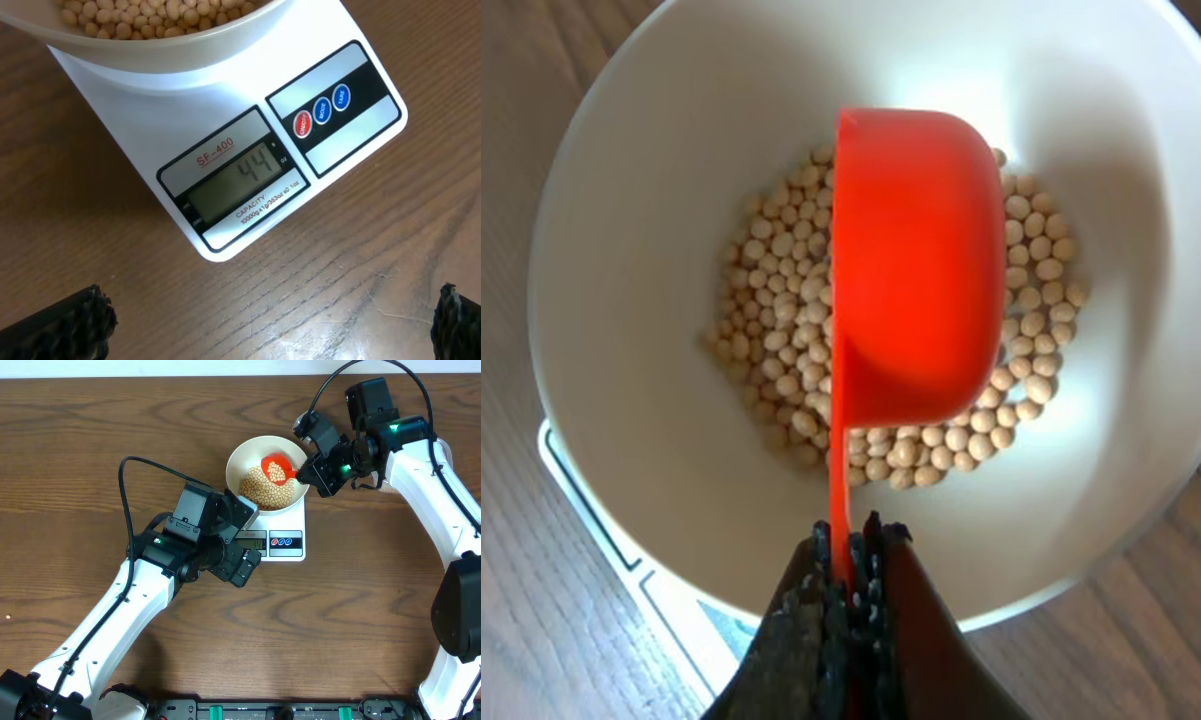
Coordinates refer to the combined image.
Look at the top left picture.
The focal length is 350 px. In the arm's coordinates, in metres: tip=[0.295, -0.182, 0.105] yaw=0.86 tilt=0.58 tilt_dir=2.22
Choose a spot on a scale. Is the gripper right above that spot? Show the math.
Scale: at (359, 138)
Spot straight below the gripper: (247, 268)
Gap right in the picture: about 0.065 m
Gap up in the picture: about 0.079 m
Picture right, in the arm's axes = (cos(yaw), sin(yaw)) = (cos(0.86), sin(0.86)) = (0.652, 0.758)
Picture up, in the arm's axes = (-sin(yaw), cos(yaw)) = (-0.758, 0.652)
Move = gap right * picture right + gap up * picture up = 0.065 * (0.652, 0.758) + 0.079 * (-0.758, 0.652) = (-0.018, 0.101) m
Target = tip + move = (0.295, -0.182) + (-0.018, 0.101) = (0.277, -0.081) m
Length of the move = sqrt((-0.018)^2 + 0.101^2) = 0.103 m
Lined up (within 0.02 m)? 0.103 >= 0.02, so no
